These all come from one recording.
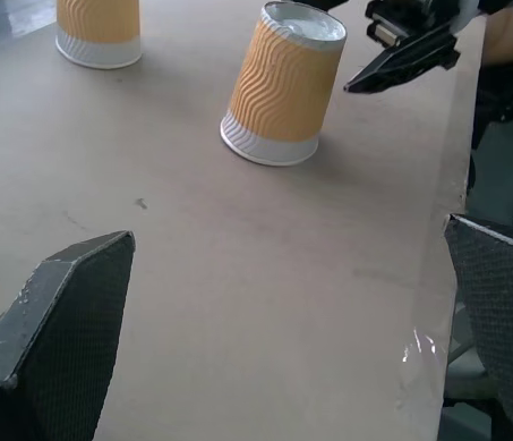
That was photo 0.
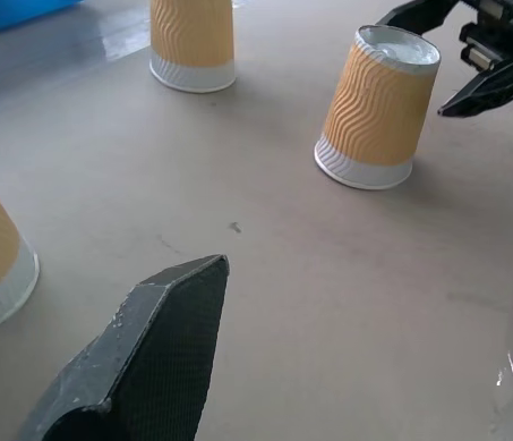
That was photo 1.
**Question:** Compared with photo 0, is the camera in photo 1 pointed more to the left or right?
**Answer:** Left

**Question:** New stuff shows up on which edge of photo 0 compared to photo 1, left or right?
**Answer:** Right

